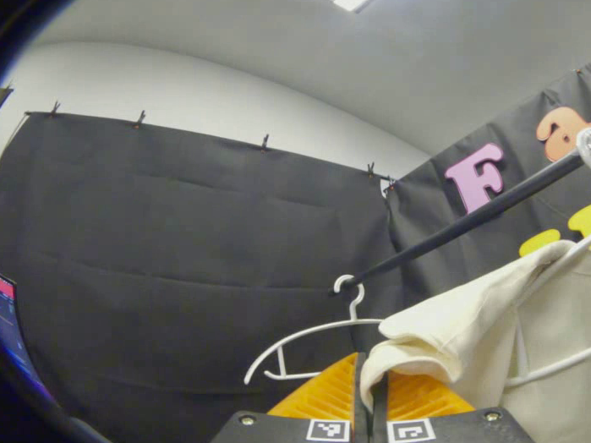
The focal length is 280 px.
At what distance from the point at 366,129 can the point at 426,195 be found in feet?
3.601

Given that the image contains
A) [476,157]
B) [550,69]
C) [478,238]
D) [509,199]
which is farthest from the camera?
[550,69]

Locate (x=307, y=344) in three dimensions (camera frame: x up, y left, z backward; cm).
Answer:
(-45.7, -1.6, -81.1)

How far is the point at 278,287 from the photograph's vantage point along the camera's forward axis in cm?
90.7

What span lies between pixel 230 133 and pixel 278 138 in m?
0.294

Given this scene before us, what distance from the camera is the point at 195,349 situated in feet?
2.274

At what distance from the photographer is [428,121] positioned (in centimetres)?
223.3

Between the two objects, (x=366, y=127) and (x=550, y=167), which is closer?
(x=550, y=167)

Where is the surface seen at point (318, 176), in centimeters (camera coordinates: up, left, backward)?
(25.3, -10.8, -131.8)

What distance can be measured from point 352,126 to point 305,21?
1021 millimetres

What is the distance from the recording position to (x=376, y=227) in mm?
1263

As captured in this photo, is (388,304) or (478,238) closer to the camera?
(478,238)

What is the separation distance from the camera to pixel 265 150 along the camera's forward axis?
1277 millimetres

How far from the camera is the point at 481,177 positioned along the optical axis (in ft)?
2.981

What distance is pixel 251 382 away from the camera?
0.686m

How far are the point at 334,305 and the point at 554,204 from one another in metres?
0.893

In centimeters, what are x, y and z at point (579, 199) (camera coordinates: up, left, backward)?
(7.9, -89.5, -50.4)

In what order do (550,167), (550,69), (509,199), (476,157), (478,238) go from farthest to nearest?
(550,69)
(476,157)
(478,238)
(509,199)
(550,167)

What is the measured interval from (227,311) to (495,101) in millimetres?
2800

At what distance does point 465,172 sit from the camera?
0.994 meters

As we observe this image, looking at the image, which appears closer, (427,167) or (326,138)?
(427,167)

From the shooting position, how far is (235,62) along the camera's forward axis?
1762mm

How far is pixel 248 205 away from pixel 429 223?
2.564 feet
